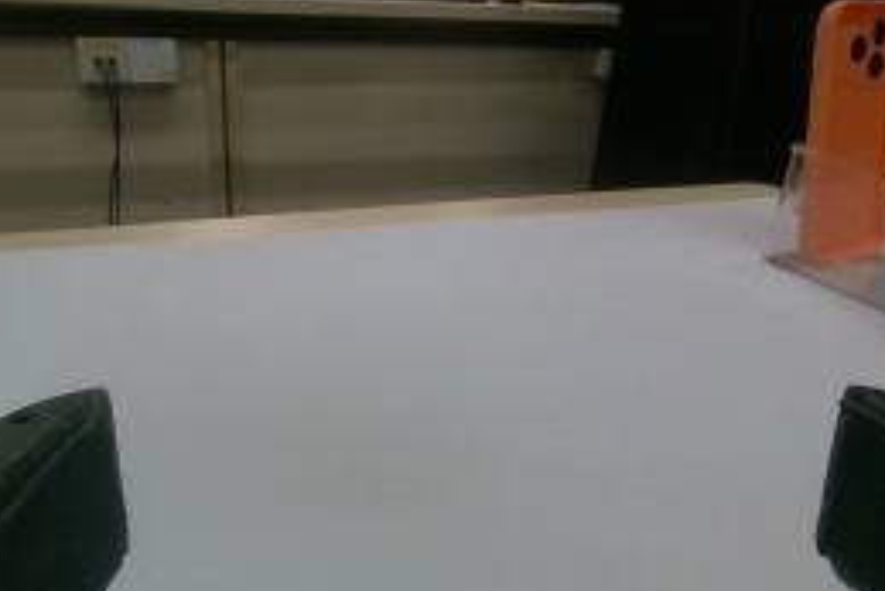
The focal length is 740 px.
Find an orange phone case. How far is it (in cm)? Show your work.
Location: (866, 35)
Opposite edges: (835, 256), (871, 2)
Size in pixels = sqrt((871 - 835)^2 + (256 - 2)^2) = 257 px
Physical size: about 14.9 cm
Depth = focal length * physical size / size in pixels = 740 * 14.9 / 257 = 42.9 cm
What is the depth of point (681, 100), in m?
1.427
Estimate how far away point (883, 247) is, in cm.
43.9
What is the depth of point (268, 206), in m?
1.604
